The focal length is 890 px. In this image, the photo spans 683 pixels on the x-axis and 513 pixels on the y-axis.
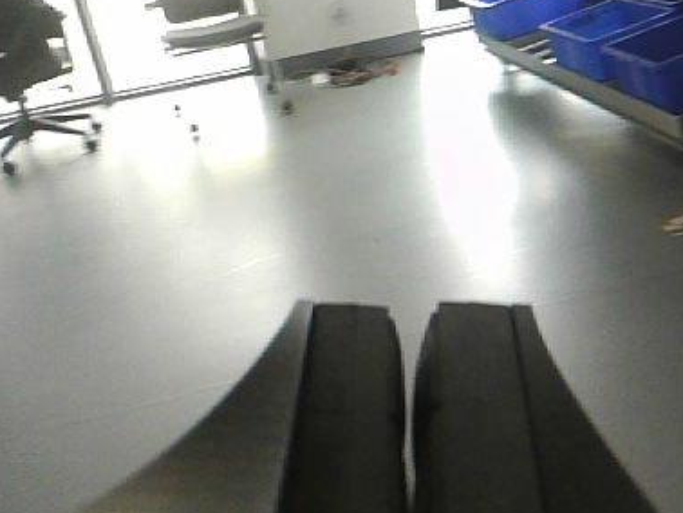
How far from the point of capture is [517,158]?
114.59 inches

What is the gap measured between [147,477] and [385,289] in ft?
7.02

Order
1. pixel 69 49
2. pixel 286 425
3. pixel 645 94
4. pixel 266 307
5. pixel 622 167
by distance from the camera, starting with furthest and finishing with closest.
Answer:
pixel 69 49, pixel 622 167, pixel 645 94, pixel 266 307, pixel 286 425

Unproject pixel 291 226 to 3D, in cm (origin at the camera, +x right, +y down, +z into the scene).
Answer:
(-14.9, -9.1, 269.8)

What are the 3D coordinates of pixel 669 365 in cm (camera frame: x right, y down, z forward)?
(63.3, 20.9, 173.7)

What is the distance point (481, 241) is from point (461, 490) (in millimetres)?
2327

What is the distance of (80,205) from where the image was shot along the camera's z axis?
322.4 cm

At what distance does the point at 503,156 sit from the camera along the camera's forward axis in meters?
2.95

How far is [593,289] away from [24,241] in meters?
1.85

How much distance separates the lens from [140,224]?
9.629 ft

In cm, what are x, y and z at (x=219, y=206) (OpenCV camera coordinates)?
(-40.0, -16.5, 295.9)

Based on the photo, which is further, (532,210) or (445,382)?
(532,210)

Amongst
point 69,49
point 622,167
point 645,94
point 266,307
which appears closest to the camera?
point 266,307

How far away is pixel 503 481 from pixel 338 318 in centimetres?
3.5

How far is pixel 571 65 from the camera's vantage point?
9.536 feet

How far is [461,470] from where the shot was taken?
84 mm

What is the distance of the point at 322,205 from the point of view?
2.82 metres

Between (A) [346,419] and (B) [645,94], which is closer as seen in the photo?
(A) [346,419]

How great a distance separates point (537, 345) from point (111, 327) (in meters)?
2.25

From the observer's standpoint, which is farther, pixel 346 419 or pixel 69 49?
pixel 69 49

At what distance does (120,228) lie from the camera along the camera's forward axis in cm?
292.8

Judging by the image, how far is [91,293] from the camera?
2.48 m

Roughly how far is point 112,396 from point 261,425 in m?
1.96
